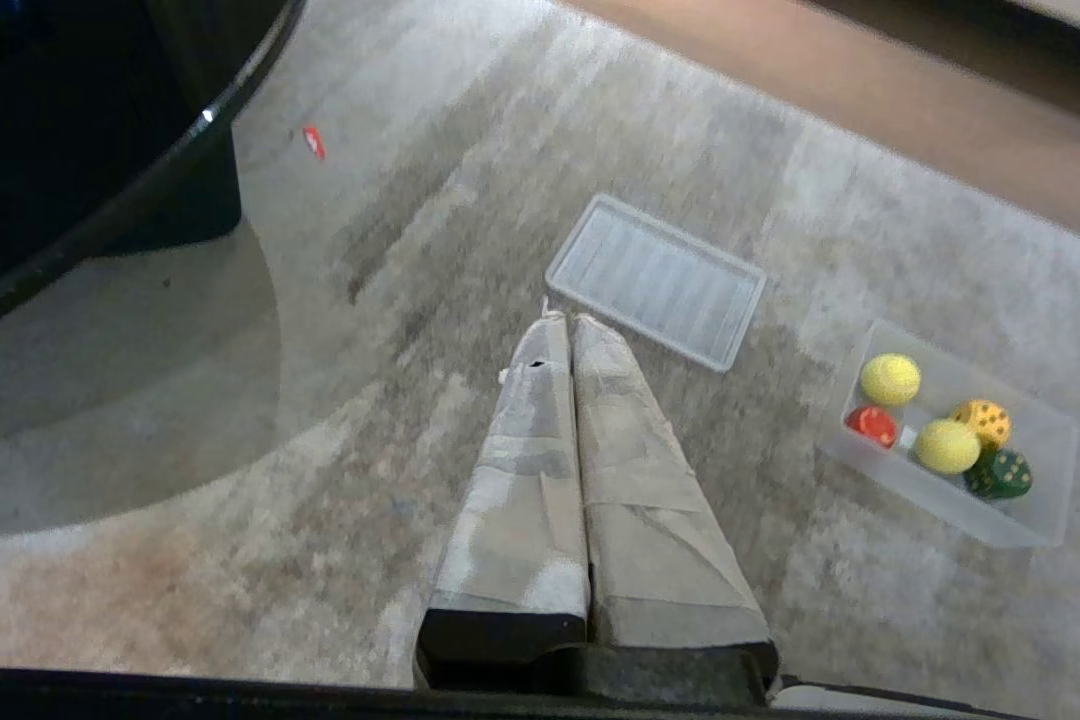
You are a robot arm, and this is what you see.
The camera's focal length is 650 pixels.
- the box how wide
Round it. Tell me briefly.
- 19 cm wide.
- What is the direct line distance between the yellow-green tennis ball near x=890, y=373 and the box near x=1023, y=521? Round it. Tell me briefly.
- I get 23 cm.
